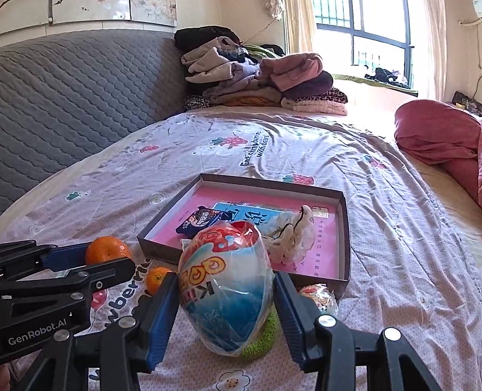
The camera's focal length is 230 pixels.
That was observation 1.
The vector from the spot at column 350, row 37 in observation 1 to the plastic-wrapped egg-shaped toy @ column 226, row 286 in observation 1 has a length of three hundred sixty-four centimetres.
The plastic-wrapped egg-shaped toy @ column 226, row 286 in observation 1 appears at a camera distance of nine centimetres.
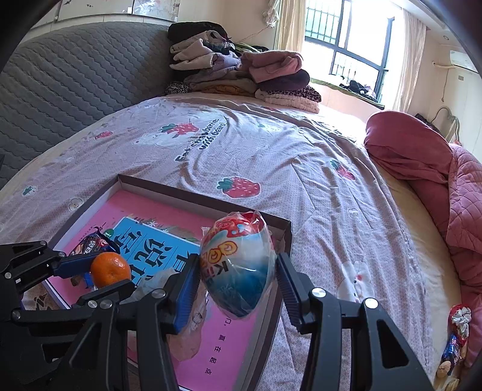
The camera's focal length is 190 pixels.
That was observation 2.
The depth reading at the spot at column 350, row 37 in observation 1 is two hundred forty-three centimetres.
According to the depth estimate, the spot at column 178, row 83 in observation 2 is ninety-seven centimetres from the camera.
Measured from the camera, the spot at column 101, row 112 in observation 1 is eighty centimetres away.
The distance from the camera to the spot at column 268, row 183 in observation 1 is forty-six centimetres.
